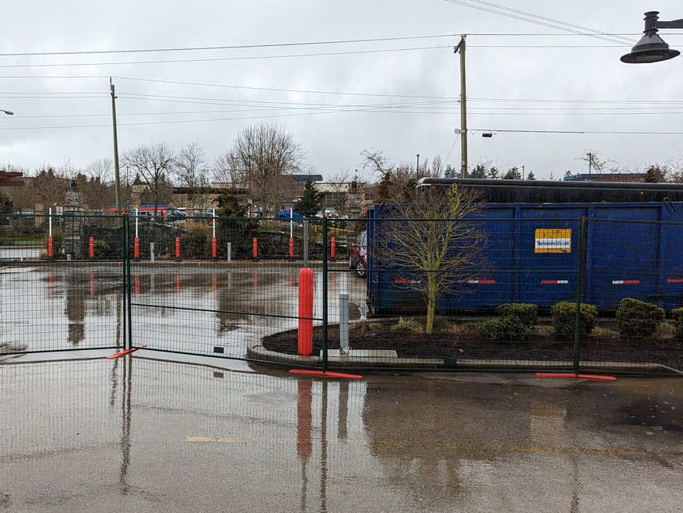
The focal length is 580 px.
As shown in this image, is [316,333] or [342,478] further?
[316,333]

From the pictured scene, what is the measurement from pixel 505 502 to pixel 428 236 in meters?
5.71

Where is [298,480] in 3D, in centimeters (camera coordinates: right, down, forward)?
(-34, 177, 462)

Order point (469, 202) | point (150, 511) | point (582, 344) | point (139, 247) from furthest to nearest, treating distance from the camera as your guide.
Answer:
point (139, 247)
point (469, 202)
point (582, 344)
point (150, 511)

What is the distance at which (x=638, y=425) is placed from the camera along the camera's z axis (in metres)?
6.10

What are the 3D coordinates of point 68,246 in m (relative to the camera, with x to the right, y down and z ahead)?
(-8.49, -0.30, 17.81)

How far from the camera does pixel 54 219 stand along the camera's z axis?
49.4 ft

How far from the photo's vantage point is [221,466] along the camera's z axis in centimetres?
483

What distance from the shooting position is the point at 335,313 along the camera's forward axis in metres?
12.5

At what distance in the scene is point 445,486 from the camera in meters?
4.58

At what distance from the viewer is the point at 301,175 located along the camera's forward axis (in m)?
59.8

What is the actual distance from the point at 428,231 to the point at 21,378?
248 inches

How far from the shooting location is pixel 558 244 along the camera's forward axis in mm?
12077

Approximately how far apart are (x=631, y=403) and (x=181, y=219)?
22.1 feet

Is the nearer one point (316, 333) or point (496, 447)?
point (496, 447)

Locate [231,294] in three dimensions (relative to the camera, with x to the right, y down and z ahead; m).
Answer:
(-2.94, 1.01, 15.52)

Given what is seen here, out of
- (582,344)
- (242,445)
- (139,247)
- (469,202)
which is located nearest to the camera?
(242,445)

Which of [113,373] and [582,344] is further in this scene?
[582,344]

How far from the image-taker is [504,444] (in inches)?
218

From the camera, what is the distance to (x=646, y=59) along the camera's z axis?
9341 millimetres

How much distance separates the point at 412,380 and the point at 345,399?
122 cm

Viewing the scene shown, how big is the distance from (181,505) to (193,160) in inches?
1841

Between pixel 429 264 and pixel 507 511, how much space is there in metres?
5.65
